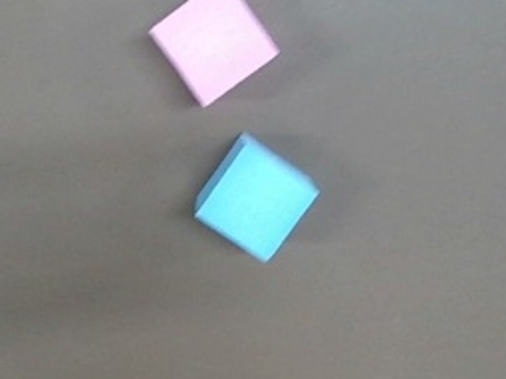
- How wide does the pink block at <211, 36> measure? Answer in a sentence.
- I'd estimate 6.1 cm.
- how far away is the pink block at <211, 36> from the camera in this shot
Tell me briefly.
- Around 49.5 cm.
